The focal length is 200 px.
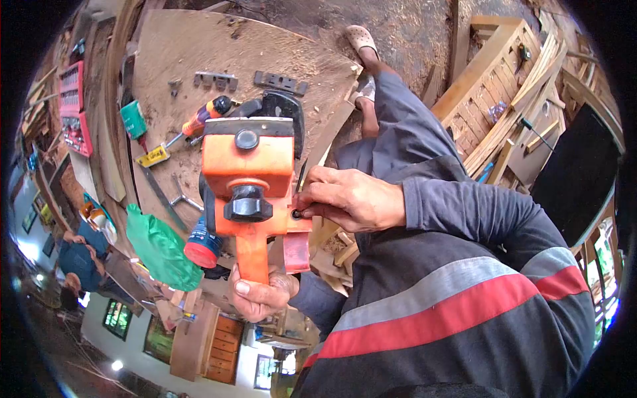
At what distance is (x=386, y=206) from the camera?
232 millimetres

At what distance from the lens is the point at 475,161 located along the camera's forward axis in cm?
71.0

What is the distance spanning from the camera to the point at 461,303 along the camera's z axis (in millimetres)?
148

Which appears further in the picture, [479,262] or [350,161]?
[350,161]

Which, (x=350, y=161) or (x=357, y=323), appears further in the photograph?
(x=350, y=161)

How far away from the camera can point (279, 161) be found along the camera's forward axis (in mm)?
158

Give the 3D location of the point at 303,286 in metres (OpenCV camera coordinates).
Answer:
(-0.028, 0.137, 0.317)

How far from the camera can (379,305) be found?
24.4cm

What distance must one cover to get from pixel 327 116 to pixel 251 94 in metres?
0.127

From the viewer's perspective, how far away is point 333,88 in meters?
0.263

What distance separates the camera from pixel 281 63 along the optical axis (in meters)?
0.240

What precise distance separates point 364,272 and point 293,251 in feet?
0.499

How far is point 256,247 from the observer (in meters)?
0.208

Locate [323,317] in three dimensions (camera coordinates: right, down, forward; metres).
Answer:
(0.007, 0.222, 0.353)

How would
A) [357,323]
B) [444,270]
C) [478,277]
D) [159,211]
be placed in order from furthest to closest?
[159,211] → [357,323] → [444,270] → [478,277]

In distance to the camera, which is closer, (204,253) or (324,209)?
(324,209)

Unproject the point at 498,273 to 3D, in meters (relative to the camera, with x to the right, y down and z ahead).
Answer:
(0.180, 0.071, 0.137)

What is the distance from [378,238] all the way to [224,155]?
0.265 meters

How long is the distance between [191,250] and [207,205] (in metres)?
0.317

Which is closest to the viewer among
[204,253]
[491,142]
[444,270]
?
[444,270]

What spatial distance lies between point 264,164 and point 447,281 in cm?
21.3

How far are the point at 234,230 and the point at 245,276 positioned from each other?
5.9cm

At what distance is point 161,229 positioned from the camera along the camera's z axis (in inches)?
19.20
